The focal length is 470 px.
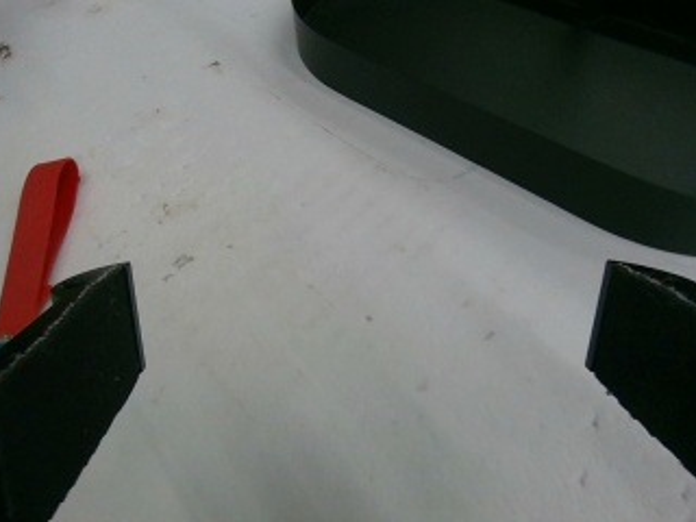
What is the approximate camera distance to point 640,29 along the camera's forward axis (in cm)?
27.9

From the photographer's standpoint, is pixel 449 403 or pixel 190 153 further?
pixel 190 153

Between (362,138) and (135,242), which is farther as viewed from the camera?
(362,138)

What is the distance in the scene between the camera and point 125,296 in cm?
8.2

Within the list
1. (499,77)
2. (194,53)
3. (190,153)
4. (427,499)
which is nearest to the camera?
(427,499)

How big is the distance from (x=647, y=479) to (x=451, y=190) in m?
0.13

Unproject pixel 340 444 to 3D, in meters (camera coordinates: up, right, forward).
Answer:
(-0.061, -0.003, 0.157)

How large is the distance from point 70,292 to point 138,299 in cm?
12.8

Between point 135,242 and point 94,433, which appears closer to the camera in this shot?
point 94,433

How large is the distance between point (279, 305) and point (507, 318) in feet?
0.29

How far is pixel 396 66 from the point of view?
0.894 ft

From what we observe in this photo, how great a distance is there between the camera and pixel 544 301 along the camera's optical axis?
186mm

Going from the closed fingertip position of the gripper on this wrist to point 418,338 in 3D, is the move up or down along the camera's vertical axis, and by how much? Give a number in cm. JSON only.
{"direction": "down", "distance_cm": 2.2}

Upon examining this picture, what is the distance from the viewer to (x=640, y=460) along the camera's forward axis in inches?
6.06

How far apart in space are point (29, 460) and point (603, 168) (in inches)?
7.83

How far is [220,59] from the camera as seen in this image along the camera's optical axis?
28.6cm

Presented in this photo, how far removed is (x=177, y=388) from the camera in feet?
0.55

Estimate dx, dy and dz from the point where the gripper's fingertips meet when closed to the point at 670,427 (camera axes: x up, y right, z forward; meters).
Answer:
(-0.019, 0.050, -0.036)

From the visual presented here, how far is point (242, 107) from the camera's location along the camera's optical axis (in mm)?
259

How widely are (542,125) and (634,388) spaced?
0.19 meters

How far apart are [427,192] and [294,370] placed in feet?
0.34

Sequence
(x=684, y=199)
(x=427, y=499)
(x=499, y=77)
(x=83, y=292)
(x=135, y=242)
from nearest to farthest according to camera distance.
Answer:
(x=83, y=292) → (x=427, y=499) → (x=684, y=199) → (x=135, y=242) → (x=499, y=77)

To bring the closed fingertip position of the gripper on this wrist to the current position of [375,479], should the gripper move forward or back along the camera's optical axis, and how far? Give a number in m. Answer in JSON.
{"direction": "forward", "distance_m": 0.038}

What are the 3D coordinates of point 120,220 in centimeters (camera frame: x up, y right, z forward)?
(1.9, -10.7, 21.4)

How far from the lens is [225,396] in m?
0.17

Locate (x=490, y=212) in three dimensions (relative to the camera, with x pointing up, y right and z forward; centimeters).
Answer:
(2.1, 6.2, 21.2)

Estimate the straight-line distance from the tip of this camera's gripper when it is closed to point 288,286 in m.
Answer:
0.08
